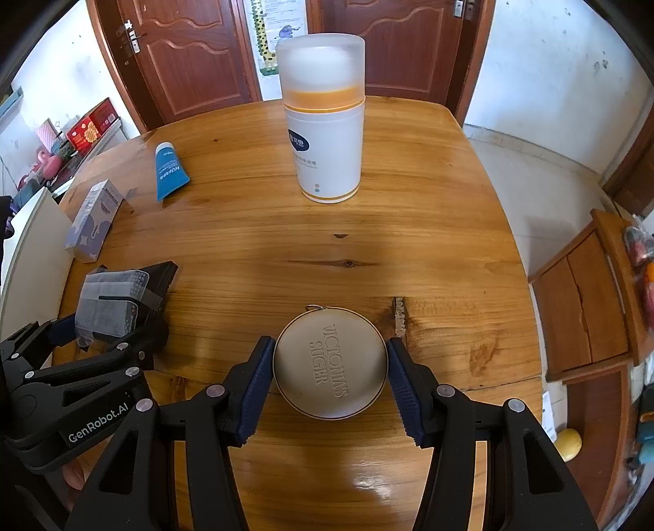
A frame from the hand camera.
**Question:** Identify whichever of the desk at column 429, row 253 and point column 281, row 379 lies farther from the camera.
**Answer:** the desk at column 429, row 253

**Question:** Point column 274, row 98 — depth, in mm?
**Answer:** approximately 1103 millimeters

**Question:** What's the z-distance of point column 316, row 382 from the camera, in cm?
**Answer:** approximately 10.1 centimeters

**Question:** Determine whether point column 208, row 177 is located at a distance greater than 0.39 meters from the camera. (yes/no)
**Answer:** no

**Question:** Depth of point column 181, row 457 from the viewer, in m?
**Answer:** approximately 0.104 meters

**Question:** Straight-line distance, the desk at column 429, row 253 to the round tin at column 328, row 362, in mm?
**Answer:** approximately 97 millimeters

